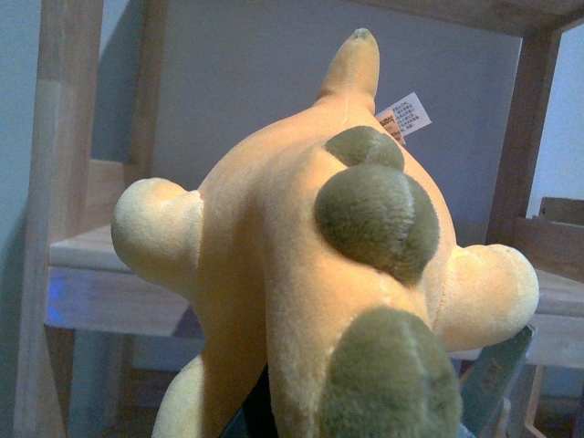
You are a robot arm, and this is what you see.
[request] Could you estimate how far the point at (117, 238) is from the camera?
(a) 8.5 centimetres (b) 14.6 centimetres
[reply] b
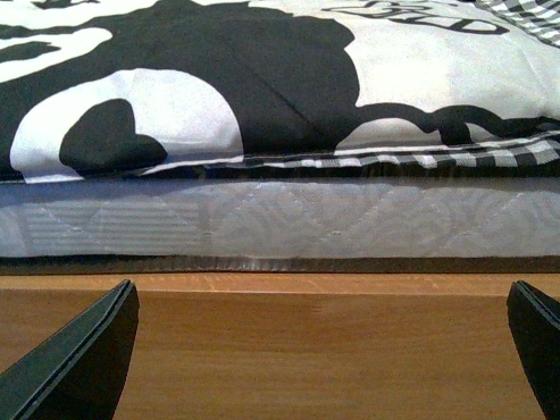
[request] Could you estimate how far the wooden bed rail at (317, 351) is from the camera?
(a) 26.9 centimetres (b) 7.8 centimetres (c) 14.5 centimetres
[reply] a
